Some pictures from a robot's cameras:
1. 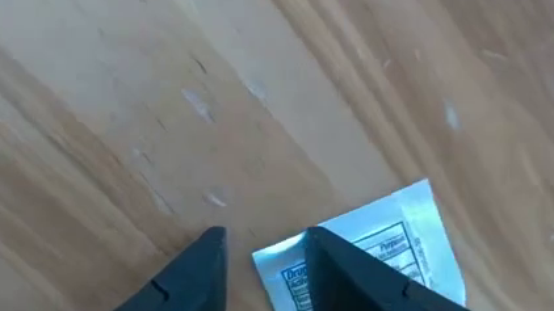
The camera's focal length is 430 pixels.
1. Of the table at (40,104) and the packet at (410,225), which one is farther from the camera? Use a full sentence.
Of the pair the packet at (410,225) and the table at (40,104), the one farther out is the packet.
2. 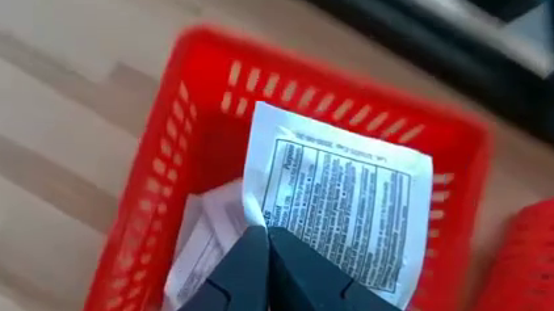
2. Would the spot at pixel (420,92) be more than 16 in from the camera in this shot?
nope
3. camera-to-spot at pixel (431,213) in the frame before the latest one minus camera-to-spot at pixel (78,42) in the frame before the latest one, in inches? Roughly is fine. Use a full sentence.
With the spot at pixel (78,42) in the frame before the latest one set to zero depth, the spot at pixel (431,213) in the frame before the latest one sits at 1 in.
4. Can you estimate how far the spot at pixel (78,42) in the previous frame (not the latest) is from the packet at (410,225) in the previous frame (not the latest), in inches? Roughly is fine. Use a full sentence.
Between the packet at (410,225) in the previous frame (not the latest) and the spot at pixel (78,42) in the previous frame (not the latest), the distance is 4 in.
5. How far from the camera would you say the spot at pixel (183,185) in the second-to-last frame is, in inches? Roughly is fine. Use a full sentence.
Looking through the camera, the spot at pixel (183,185) in the second-to-last frame is about 4 in away.
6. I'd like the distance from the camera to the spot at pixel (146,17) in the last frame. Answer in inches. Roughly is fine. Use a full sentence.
From the lens, the spot at pixel (146,17) in the last frame is about 7 in away.
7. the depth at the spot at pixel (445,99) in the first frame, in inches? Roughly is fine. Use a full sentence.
Relative to the camera, the spot at pixel (445,99) in the first frame sits at a depth of 4 in.
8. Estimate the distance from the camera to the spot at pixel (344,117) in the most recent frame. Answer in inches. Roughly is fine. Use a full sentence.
The z-distance from the camera to the spot at pixel (344,117) in the most recent frame is 6 in.
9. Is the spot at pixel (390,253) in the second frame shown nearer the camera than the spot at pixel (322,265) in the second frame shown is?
nope
